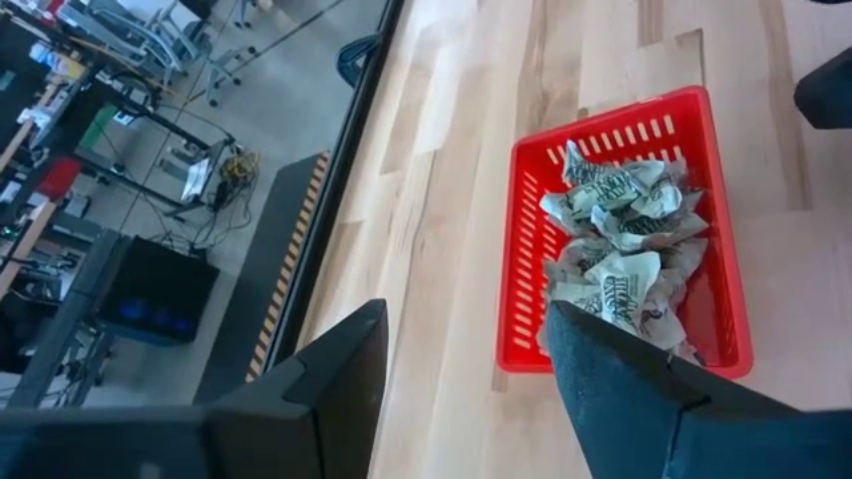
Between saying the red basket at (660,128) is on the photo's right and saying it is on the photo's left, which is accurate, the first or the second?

the first

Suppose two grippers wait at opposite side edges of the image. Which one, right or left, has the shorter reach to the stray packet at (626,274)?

right

